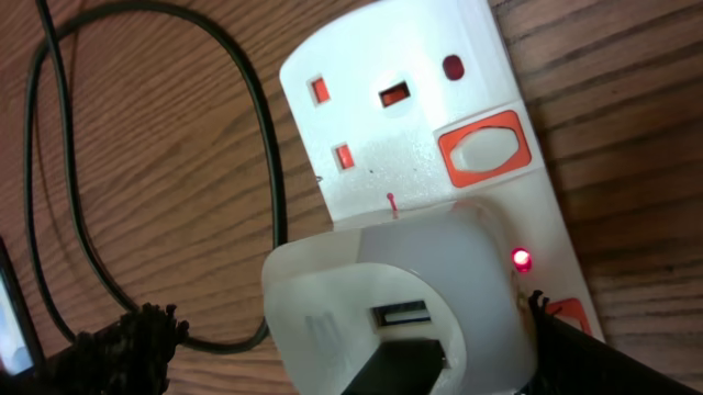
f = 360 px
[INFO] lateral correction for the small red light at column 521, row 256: right
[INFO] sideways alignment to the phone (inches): 12 left
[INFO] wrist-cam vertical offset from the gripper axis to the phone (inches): 7 down
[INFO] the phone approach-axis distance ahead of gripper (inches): 6
